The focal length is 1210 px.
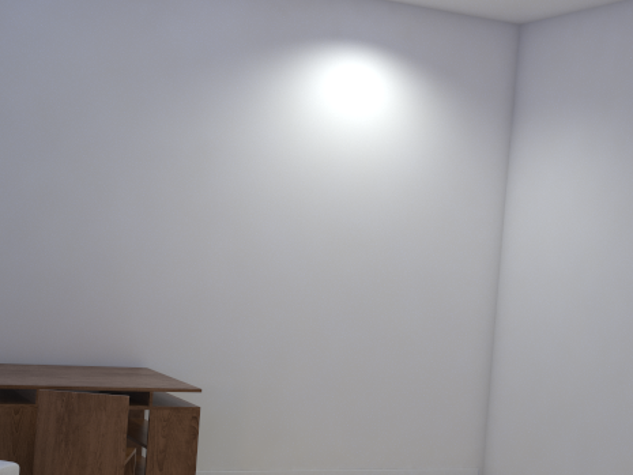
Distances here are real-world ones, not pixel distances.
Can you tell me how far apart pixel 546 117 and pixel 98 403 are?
2.95m

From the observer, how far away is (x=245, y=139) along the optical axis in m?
5.87

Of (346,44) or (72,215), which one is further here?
(346,44)

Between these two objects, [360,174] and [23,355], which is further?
[360,174]

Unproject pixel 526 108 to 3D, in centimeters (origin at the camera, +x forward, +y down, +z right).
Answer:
(643, -68, 111)

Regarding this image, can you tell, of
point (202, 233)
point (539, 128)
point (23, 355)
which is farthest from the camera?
point (539, 128)

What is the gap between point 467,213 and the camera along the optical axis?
6.43 meters

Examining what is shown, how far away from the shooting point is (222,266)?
19.1 ft

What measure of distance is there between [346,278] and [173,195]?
1.01 m

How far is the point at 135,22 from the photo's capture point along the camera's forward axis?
5.61 m

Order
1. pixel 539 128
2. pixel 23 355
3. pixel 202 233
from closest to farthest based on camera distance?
1. pixel 23 355
2. pixel 202 233
3. pixel 539 128

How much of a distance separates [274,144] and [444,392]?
63.9 inches

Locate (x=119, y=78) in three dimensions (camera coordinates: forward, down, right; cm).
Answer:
(559, -73, -91)

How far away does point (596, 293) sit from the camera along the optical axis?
19.0 ft

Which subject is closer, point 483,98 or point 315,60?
point 315,60

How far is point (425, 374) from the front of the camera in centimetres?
634

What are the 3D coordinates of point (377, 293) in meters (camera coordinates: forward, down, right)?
(6.20, 0.29, 0.31)

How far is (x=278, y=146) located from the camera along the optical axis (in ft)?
19.5

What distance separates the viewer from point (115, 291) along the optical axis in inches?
220

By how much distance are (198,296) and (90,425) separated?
1.38 metres

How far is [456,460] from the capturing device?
6440 millimetres

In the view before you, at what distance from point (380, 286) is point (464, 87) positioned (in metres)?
1.15

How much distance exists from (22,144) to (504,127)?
2583 mm
